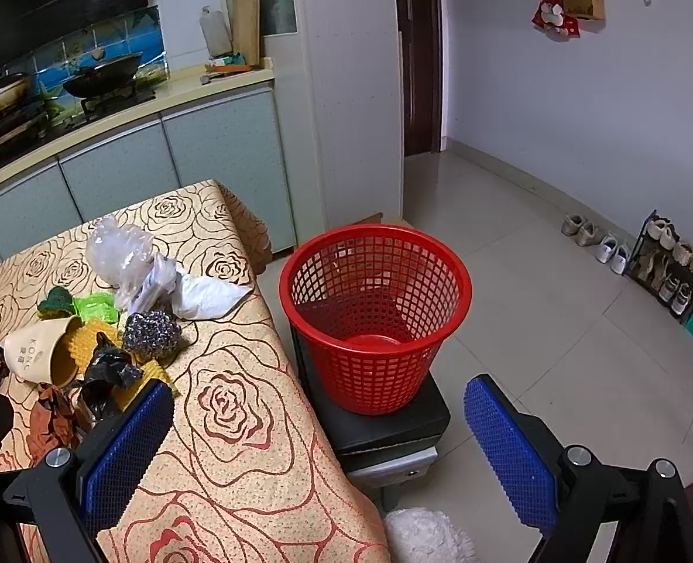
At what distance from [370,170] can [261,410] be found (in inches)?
39.05

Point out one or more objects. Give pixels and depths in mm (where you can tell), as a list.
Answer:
- black stool [390, 433]: 438 mm
- empty red basket [375, 319]: 540 mm
- shoe rack [673, 267]

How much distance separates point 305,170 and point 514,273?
928mm

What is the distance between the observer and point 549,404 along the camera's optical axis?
935mm

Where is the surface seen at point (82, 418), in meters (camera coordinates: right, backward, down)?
(-0.217, -0.224, 0.115)

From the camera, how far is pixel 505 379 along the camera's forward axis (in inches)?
40.24

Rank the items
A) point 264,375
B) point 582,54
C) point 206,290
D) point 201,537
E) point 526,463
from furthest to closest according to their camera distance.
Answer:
point 582,54 → point 206,290 → point 264,375 → point 201,537 → point 526,463

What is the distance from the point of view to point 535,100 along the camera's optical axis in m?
1.606

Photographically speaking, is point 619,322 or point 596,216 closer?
point 619,322

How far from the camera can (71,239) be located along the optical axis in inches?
19.23

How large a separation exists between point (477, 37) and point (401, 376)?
7.120ft

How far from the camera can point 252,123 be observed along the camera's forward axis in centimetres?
109.6

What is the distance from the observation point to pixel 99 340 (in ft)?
0.898

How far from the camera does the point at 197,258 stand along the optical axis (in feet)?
1.373

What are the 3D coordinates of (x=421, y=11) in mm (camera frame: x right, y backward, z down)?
(487, -1699, -1625)

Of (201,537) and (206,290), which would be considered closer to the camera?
(201,537)

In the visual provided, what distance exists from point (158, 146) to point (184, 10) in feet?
2.529

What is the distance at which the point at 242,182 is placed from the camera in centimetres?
120.3
